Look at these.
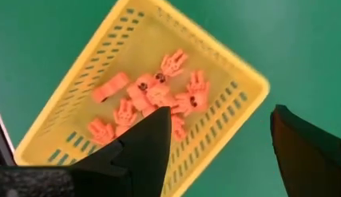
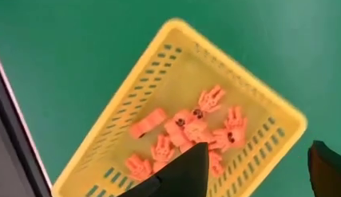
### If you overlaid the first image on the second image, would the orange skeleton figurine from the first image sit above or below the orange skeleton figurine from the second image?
Above

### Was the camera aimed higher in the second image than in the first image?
Yes

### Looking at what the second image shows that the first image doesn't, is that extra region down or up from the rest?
Up

